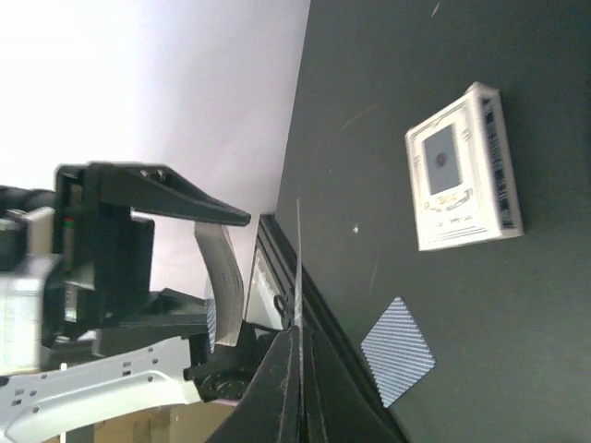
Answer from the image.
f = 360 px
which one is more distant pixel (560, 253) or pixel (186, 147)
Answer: Pixel (186, 147).
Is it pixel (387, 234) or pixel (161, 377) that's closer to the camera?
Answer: Pixel (387, 234).
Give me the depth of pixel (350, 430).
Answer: 5.0 centimeters.
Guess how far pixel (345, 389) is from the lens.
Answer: 6.2 centimeters.
